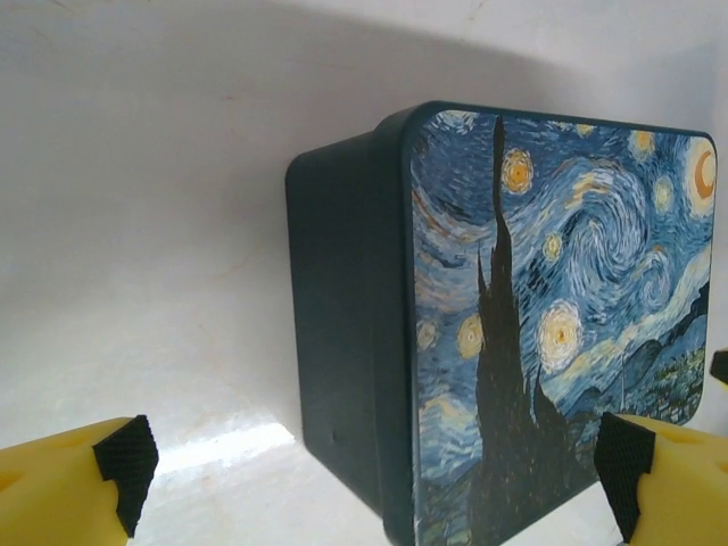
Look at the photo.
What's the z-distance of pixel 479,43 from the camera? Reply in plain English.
Maybe 0.213 m.
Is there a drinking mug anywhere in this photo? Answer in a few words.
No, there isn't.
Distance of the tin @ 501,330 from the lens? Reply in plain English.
About 0.126 m from the camera.
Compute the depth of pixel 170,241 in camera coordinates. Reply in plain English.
0.146 m, roughly.
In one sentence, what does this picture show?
A dark tin with a swirling starry night painting on its lid sits on a pale, lightly marked surface, with yellow and black gripper fingers at the bottom corners.
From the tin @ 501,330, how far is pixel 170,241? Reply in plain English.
The distance is about 0.108 m.
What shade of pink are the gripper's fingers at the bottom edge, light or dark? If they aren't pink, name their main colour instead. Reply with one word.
Yellow
